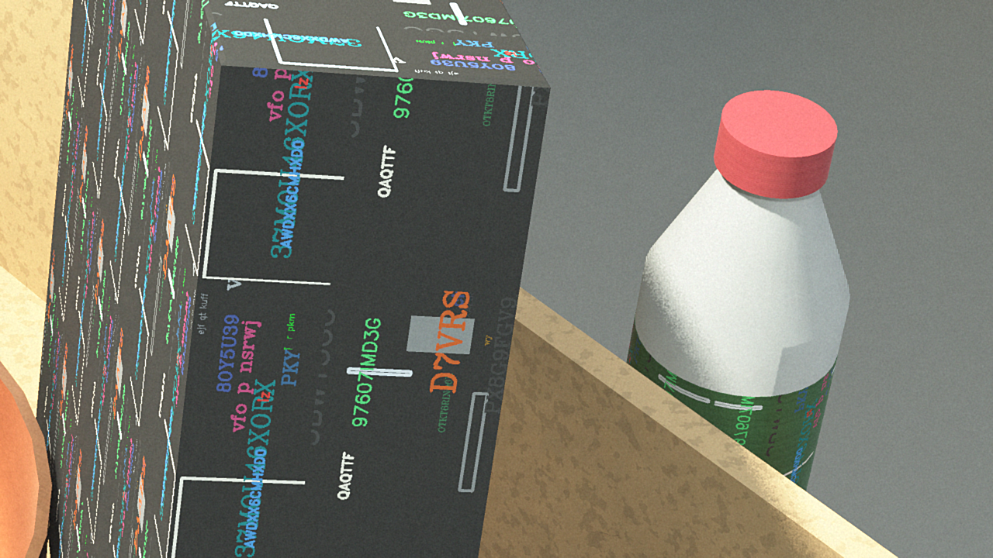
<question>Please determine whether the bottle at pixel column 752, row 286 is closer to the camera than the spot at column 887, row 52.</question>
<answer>yes</answer>
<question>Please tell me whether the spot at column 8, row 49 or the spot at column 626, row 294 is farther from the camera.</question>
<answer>the spot at column 626, row 294</answer>
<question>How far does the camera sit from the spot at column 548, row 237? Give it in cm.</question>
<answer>about 255.3 centimetres</answer>
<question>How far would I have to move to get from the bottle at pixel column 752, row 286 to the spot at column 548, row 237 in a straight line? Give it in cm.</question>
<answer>about 176.0 centimetres</answer>
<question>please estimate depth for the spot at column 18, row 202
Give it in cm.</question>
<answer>about 95.1 centimetres</answer>
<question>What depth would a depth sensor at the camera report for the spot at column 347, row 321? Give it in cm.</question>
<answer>about 50.5 centimetres</answer>
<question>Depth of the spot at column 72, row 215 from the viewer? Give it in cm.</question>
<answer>about 73.0 centimetres</answer>
